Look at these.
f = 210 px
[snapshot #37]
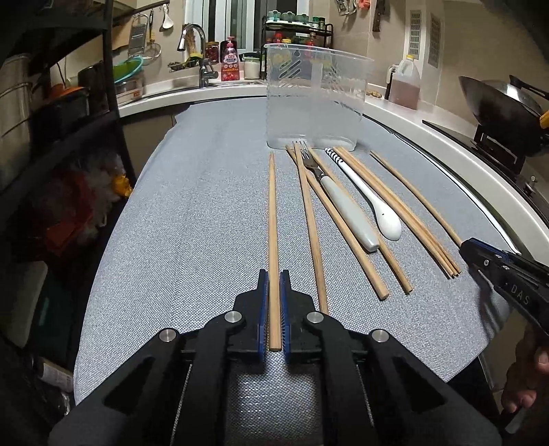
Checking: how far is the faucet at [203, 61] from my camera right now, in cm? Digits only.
80.4
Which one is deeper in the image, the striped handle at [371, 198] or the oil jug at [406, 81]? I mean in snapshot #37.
oil jug
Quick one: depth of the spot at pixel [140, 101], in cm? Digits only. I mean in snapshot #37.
57.3
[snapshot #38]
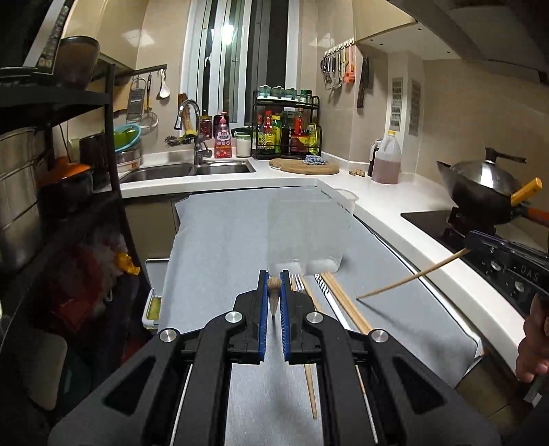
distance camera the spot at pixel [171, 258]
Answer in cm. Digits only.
40.8
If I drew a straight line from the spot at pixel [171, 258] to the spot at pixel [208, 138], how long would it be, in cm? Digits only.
100.5
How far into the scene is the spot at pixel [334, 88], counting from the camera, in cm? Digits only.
94.2
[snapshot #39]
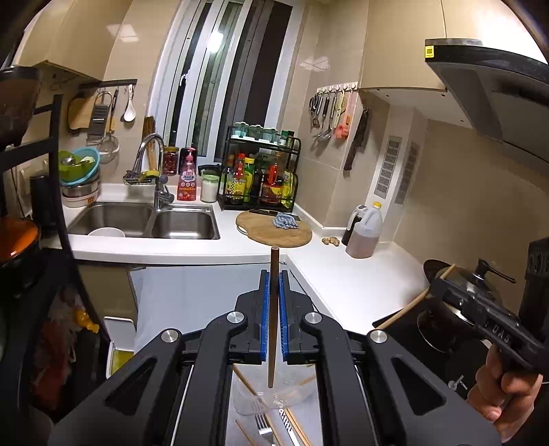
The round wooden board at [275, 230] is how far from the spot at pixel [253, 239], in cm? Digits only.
12.6
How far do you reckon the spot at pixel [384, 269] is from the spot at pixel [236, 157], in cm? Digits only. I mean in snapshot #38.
107.4
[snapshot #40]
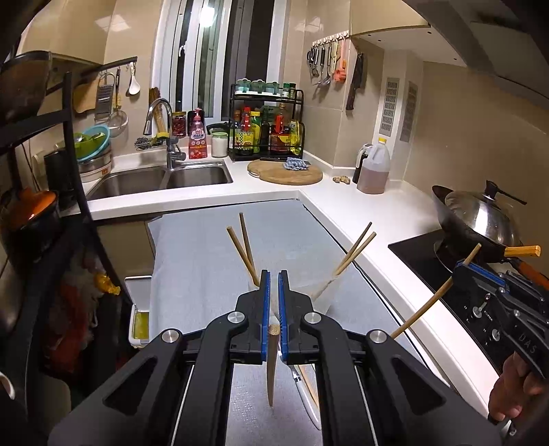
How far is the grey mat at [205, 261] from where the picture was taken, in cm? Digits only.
49.8
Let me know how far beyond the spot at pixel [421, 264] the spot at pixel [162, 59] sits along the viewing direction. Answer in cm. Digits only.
37.1
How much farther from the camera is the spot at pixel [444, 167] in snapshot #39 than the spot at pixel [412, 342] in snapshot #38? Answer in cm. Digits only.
45.0
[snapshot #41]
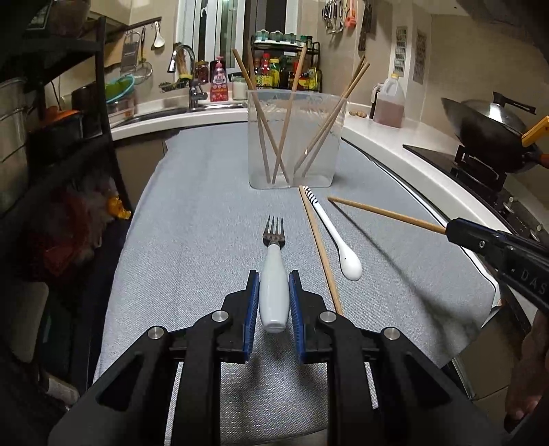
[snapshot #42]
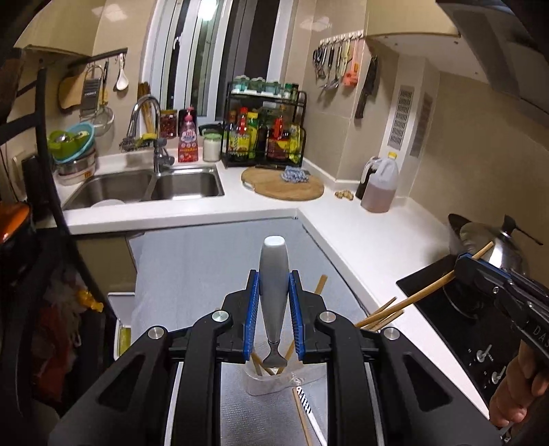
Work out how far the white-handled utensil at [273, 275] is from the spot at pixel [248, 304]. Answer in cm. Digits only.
2.4
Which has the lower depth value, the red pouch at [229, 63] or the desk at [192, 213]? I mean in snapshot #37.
desk
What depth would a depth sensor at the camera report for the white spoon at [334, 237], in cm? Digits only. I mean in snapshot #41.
23.5
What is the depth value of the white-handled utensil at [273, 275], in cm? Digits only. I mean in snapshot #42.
10.6
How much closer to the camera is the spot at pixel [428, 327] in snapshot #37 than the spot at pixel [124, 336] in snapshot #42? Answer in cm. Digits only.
53.1
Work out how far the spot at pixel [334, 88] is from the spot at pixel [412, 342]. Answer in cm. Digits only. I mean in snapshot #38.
116.5
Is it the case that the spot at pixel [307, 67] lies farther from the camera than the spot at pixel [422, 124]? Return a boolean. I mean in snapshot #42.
true
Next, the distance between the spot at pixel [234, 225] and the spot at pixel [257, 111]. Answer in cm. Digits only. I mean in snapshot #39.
72.0
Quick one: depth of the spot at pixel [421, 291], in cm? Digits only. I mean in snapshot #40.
38.0
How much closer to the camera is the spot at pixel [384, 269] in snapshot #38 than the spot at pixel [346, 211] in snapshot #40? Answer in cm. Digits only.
29.4
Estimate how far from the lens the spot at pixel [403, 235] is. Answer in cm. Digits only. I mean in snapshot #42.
65.6
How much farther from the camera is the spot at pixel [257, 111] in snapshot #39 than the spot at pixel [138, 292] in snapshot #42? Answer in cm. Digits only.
74.8
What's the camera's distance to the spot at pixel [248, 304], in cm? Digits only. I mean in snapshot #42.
8.7
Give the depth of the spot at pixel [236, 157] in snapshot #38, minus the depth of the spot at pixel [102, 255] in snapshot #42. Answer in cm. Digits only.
68.6
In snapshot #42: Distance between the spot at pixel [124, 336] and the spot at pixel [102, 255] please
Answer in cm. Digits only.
38.9
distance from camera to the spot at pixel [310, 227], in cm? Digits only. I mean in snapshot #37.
16.5
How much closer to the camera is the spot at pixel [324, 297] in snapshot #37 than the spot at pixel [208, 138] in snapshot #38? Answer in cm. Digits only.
107.1
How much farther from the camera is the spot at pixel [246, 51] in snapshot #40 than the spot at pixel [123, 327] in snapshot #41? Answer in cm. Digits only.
81.7
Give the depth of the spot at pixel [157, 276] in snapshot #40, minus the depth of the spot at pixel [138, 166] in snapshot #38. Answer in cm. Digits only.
-60.0
